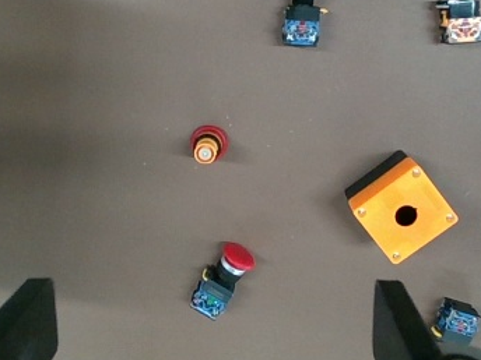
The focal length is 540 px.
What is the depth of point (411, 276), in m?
0.60
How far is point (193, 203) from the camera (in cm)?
58.7
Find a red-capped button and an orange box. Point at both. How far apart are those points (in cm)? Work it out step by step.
Red-capped button: at (238, 257), depth ≈ 57.3 cm
Orange box: at (397, 204), depth ≈ 52.0 cm
Gap in the image plane ≈ 16.8 cm
Depth gap = 57.3 − 52.0 = 5.3 cm
Straight-line distance = √(gap in the image plane² + depth gap²) = √(16.8² + 5.3²) = 17.6 cm
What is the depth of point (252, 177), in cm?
58.1
